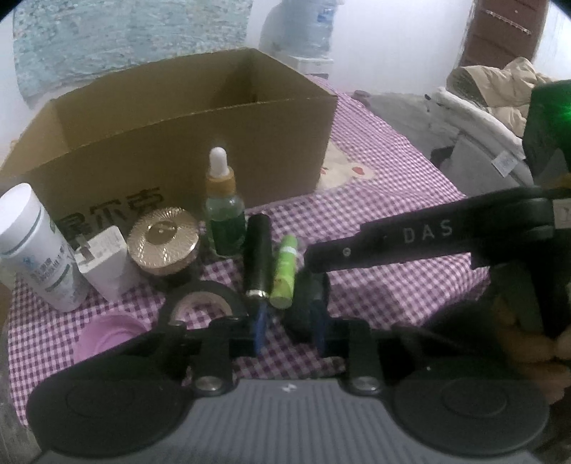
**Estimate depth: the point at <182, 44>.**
101.7 cm

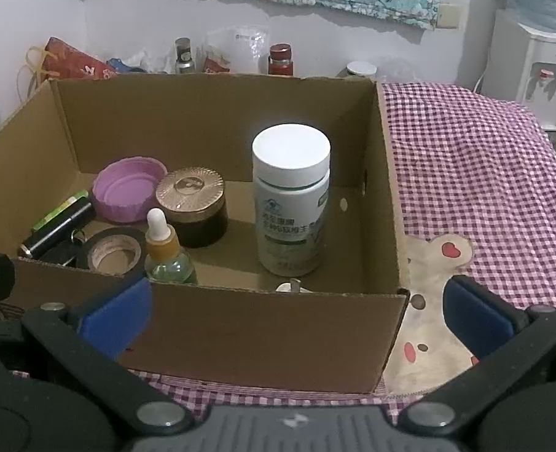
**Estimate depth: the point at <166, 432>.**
5.6 cm

